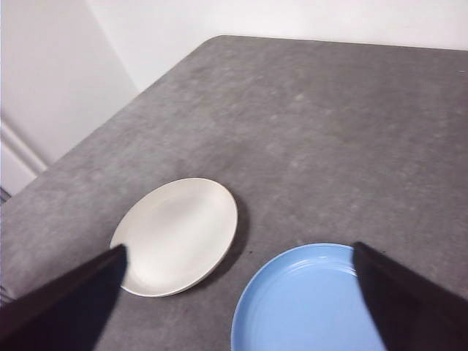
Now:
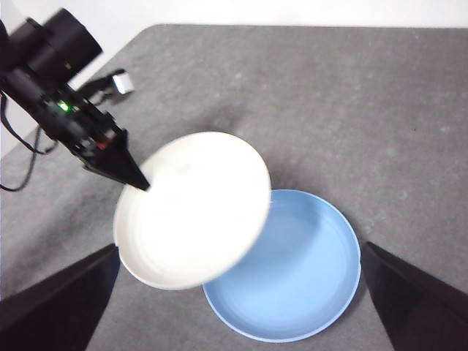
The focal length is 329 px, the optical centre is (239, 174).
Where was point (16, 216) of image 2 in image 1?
[58, 225]
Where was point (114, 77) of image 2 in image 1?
moved
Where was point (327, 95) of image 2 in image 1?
[404, 129]
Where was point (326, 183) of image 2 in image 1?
[394, 241]
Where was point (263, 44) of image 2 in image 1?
[331, 62]
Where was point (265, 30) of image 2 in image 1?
[335, 47]
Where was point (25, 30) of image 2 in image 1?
moved
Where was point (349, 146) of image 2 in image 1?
[428, 197]
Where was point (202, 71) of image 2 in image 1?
[261, 88]
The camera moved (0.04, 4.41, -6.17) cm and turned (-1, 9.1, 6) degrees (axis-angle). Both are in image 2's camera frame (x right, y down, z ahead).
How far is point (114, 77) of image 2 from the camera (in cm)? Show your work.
Match in image 1: it moved, so can't triangulate
Depth by eye ≈ 40.6 cm
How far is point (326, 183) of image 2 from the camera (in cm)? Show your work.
Match in image 1: (394, 241)
Lens distortion: small
Without the rotation = (394, 241) rotated by (1, -9.1, -6) degrees = (339, 218)
Parallax in y = 218 - 183 = 35 px
Pixels from centre = 218 - 174 = 44 px
Depth = (focal length · move down - pixels from centre · move ahead) / parallax = (329 · 4.41 - 44 · (-6.17)) / 35 = (1450.89 - (-271.48)) / 35 = 1722.37 / 35 = 49.2 cm
